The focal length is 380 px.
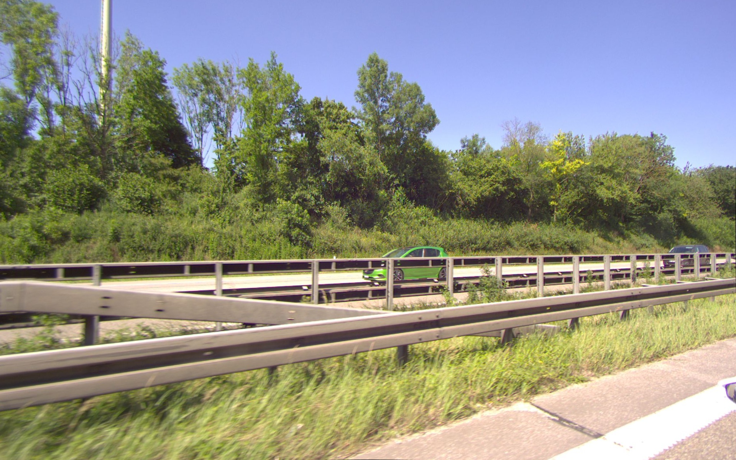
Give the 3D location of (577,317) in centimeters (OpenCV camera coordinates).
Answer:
(286, 113, 521)

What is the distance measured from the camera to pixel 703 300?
686 cm

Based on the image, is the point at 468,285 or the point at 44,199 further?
the point at 44,199

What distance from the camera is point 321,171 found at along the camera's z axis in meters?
33.7

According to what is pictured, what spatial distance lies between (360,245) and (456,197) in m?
18.3

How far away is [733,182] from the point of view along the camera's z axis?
2996 inches

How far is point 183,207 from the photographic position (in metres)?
26.8

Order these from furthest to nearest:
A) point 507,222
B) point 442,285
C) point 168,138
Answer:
1. point 507,222
2. point 168,138
3. point 442,285

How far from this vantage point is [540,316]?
4700mm

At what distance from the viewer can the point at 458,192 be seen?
4117cm

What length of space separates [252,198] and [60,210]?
38.4 ft

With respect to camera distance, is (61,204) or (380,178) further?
(380,178)

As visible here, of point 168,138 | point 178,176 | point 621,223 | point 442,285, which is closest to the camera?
point 442,285

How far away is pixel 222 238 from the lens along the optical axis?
968 inches

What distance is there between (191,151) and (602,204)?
173 feet

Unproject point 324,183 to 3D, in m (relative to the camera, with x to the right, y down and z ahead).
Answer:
(-4.32, -4.42, 34.84)

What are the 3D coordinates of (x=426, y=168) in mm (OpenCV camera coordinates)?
(6169, -6898, 41954)

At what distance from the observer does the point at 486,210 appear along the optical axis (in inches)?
1710

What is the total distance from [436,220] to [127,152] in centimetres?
2617

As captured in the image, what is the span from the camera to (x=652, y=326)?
17.0 ft

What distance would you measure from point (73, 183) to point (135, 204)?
11.5 ft

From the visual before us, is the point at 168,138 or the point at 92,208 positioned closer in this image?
the point at 92,208

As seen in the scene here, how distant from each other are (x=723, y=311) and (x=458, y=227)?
2959cm
